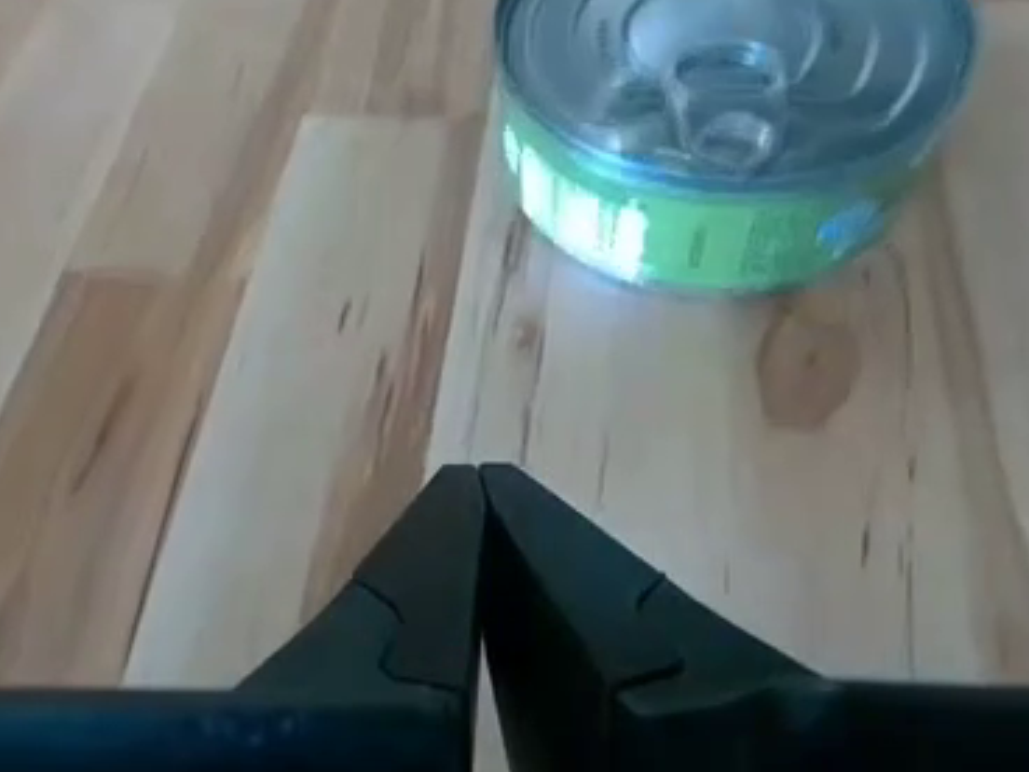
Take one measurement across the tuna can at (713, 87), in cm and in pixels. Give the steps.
True size ~ 8.2 cm
Edge pixels: (503, 94), (964, 80)
Size in the image = sqrt((964 - 503)**2 + (94 - 80)**2) = 461 px
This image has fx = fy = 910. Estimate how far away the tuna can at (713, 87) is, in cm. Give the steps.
Distance from the camera = focal length * true size / size in the image = 910 * 8.2 / 461 = 16.2 cm
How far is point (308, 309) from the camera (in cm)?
18.6
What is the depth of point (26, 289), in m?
0.200
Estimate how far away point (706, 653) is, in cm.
6.3
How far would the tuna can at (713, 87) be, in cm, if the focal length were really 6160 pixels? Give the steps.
Distance from the camera = focal length * true size / size in the image = 6160 * 8.2 / 461 = 109.6 cm
